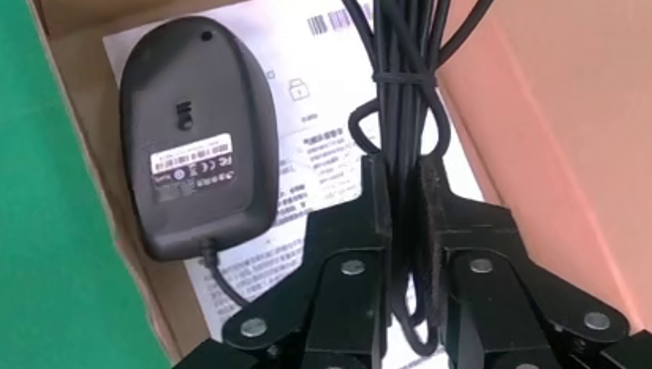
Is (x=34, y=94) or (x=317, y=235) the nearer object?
(x=317, y=235)

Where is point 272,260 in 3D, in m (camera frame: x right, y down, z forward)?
(-0.023, 0.034, 0.313)

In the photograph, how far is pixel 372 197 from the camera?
13.9 cm

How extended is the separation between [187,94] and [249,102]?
25 millimetres

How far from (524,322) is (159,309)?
21.4cm

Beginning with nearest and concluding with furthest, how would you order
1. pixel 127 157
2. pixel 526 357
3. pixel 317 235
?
pixel 526 357, pixel 317 235, pixel 127 157

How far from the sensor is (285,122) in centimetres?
32.9

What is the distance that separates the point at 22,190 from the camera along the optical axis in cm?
29.1

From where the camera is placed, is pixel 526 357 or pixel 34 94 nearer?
pixel 526 357

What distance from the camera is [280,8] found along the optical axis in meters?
0.34

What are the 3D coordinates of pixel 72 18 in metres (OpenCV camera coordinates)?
(-0.106, -0.070, 0.294)

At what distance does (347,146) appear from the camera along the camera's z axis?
1.098ft

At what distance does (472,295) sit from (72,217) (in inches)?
8.99

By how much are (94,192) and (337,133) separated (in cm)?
11.4

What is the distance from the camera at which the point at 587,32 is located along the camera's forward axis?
30.7cm

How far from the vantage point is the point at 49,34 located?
29.5cm

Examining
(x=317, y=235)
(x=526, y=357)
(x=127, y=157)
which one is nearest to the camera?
(x=526, y=357)

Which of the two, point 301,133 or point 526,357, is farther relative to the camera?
point 301,133

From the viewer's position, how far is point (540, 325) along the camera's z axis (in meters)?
0.10

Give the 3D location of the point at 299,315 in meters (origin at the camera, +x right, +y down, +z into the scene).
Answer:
(-0.004, 0.020, 0.105)

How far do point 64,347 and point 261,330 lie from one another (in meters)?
0.21

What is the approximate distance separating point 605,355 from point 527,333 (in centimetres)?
1.1

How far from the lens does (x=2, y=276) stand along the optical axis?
0.924ft
